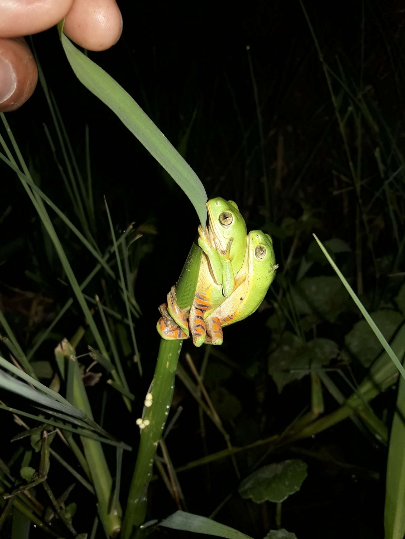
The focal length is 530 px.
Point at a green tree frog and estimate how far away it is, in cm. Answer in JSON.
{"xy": [212, 268], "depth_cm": 16.9}
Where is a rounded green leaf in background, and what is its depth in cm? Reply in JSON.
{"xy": [274, 481], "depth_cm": 25.5}
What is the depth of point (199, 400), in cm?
33.8
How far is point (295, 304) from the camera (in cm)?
35.7
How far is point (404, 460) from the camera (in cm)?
21.0
